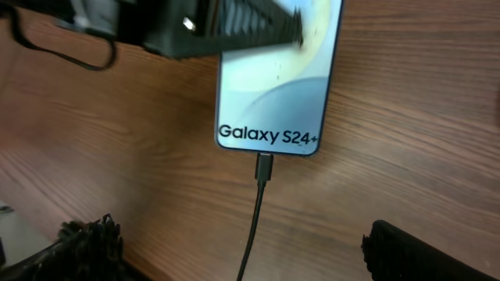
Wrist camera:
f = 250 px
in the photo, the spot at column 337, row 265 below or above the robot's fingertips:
below
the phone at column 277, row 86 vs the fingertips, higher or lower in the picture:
higher
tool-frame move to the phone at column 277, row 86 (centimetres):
right 1.9 / up 3.4 / forward 9.4
